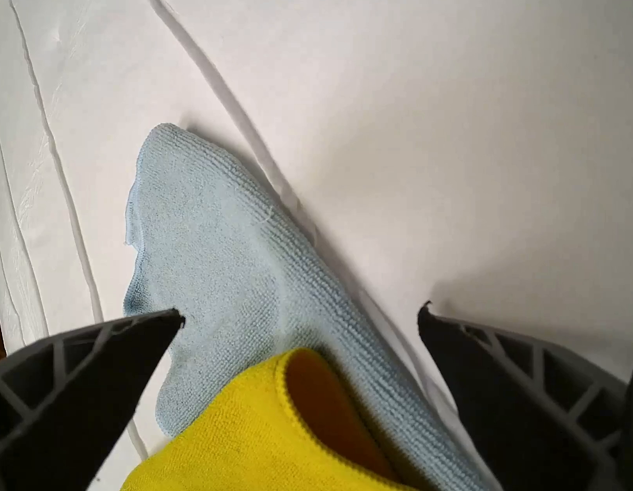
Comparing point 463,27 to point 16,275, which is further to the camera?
point 16,275

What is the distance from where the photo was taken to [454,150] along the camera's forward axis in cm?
12.2

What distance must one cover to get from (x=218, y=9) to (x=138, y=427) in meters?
0.29

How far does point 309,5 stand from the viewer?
0.16 meters

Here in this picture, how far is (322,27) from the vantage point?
0.15 metres

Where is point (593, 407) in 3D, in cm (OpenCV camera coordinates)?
(4.8, 2.8, 6.1)

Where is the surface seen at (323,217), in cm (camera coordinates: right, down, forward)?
(0.3, -1.1, 15.7)

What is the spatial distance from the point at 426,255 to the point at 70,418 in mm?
110

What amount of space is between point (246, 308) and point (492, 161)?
116 millimetres

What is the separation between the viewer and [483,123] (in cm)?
11.6

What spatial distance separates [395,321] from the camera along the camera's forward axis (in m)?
0.14

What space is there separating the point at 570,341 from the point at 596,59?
8.0cm

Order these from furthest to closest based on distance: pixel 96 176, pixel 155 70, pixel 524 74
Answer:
pixel 96 176, pixel 155 70, pixel 524 74

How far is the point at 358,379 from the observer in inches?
5.56

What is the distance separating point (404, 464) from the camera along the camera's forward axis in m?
0.13

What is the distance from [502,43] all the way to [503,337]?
0.09 metres

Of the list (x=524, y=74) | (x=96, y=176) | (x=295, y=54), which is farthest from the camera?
(x=96, y=176)

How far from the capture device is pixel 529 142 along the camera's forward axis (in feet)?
0.35

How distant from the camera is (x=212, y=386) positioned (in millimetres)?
192

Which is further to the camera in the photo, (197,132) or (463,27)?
(197,132)

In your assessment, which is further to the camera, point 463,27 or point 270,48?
point 270,48

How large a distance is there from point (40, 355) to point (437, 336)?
96 millimetres

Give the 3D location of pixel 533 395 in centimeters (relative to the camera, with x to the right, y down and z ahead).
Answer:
(3.9, 2.7, 6.7)
